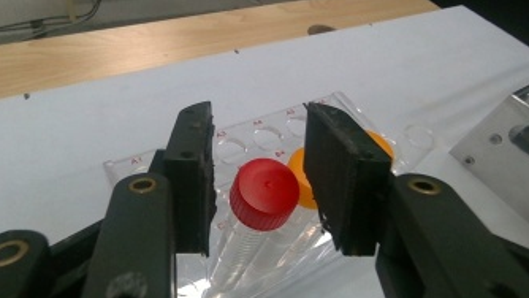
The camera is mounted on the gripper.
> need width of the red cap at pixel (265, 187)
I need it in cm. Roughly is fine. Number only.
2
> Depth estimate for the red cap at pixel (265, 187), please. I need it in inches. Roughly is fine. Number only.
4
